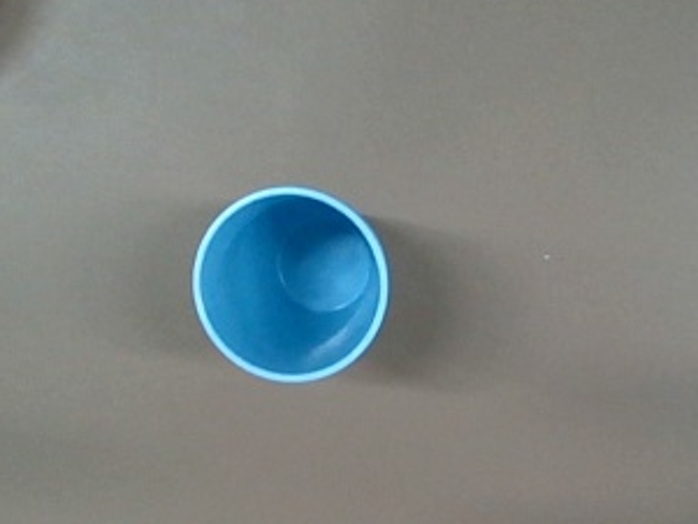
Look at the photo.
Operator: what is distance of the spot at column 548, row 191 to the camera
Answer in a sentence.
Robot: The camera is separated from the spot at column 548, row 191 by 457 mm.
Operator: what is distance of the spot at column 441, row 420 to the camera
Answer in a sentence.
Robot: The picture puts the spot at column 441, row 420 at a depth of 473 mm.
Operator: Looking at this photo, what's the depth of the spot at column 107, row 93? Answer in a sentence.
Robot: The spot at column 107, row 93 sits 477 mm from the camera.
Operator: From where this photo was taken, how far away is the spot at column 502, row 110? Answer in a sentence.
Robot: The distance from the camera to the spot at column 502, row 110 comes out to 456 mm.
Operator: Judge whether the spot at column 186, row 73 lies more than 300 mm away from the camera. Write 1 for yes and 0 for no.
Robot: 1
